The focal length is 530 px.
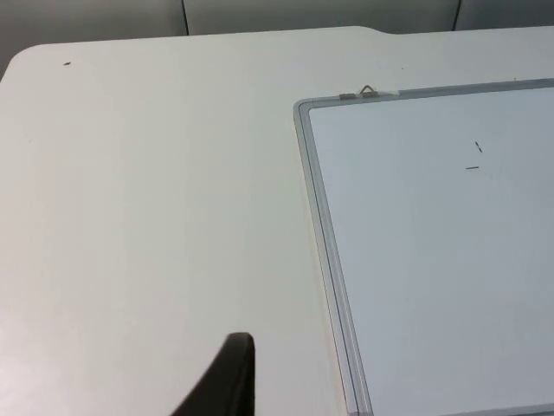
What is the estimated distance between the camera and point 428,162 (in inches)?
21.79

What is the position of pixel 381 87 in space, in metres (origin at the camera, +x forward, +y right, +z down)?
(0.658, 0.125, -0.161)

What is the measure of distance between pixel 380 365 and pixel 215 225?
20.3 centimetres

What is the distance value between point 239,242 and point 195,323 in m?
0.092

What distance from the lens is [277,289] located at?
1.515 feet

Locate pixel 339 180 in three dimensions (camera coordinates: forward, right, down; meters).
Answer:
(0.542, 0.061, -0.038)

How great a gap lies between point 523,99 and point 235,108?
1.096 feet

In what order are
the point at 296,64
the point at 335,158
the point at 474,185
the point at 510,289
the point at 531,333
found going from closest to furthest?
the point at 531,333 < the point at 510,289 < the point at 474,185 < the point at 335,158 < the point at 296,64

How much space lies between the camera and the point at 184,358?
422mm

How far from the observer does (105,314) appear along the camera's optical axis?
1.481 ft

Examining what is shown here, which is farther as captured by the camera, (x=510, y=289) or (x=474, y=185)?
(x=474, y=185)

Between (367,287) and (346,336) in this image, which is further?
(367,287)

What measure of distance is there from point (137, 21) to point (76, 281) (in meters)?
0.476

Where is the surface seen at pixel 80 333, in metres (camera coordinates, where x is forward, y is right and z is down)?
(0.440, -0.163, 0.095)

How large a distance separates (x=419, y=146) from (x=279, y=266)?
0.215 meters

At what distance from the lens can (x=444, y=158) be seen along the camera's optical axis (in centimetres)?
55.7

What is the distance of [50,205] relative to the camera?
1.763 ft

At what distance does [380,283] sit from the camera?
0.458 m

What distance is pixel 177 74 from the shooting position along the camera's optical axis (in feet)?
2.257

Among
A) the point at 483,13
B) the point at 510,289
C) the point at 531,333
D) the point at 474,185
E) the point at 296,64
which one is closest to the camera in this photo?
the point at 531,333

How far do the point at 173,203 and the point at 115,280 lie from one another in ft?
0.330

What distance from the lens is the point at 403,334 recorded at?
42.6 centimetres

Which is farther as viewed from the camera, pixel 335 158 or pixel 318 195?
pixel 335 158
